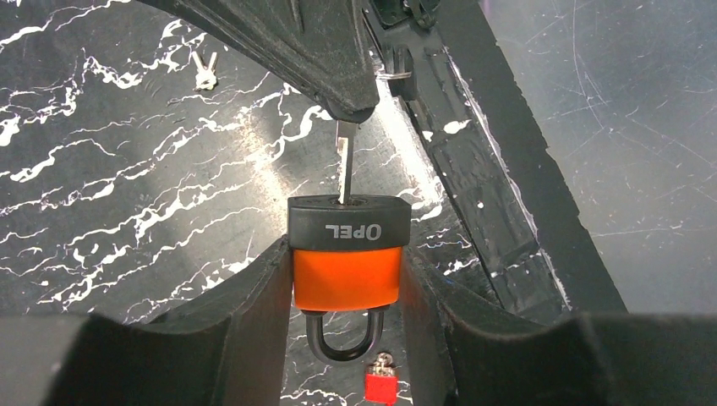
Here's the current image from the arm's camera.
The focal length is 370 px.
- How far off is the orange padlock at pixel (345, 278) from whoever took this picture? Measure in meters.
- 0.133m.
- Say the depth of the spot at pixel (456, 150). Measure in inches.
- 15.9in.
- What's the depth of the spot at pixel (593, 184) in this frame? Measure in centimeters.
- 39.9cm.
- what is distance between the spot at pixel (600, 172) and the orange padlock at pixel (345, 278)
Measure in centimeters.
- 38.9cm.
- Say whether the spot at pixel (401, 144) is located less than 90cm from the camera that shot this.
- Yep.
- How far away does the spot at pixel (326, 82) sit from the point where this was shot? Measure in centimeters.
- 12.8cm.
